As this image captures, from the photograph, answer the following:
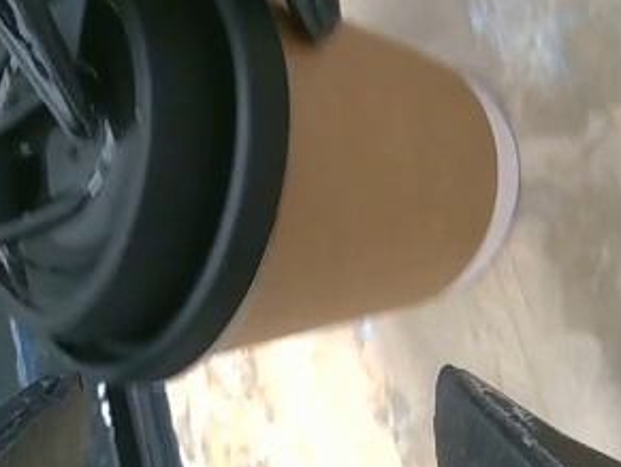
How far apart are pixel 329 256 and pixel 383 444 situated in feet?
0.327

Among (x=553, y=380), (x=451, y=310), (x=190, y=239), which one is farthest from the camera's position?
(x=451, y=310)

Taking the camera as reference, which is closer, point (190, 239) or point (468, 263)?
point (190, 239)

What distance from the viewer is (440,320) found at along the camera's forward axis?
226 millimetres

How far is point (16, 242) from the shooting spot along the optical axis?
0.535 feet

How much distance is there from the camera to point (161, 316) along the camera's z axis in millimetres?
145

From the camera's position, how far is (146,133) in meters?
0.133

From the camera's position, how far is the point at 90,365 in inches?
6.08

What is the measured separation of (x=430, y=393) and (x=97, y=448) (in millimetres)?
181

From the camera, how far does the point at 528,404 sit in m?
0.205

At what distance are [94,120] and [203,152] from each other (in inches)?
0.89

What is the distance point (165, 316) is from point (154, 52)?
45mm

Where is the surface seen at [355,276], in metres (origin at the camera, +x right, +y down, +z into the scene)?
(0.009, 0.009, 0.170)

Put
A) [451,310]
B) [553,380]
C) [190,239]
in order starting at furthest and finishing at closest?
[451,310] > [553,380] > [190,239]

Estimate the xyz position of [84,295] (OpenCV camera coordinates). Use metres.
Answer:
(-0.039, 0.011, 0.142)

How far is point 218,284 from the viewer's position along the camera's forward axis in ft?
0.458

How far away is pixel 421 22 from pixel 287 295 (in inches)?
4.29

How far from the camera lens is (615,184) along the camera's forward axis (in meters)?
0.191

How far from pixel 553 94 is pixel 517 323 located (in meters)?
0.055

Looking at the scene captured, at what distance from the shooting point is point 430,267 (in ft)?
0.628

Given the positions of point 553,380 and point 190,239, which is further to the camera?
point 553,380

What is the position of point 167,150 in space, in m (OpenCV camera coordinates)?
(-0.023, -0.013, 0.135)
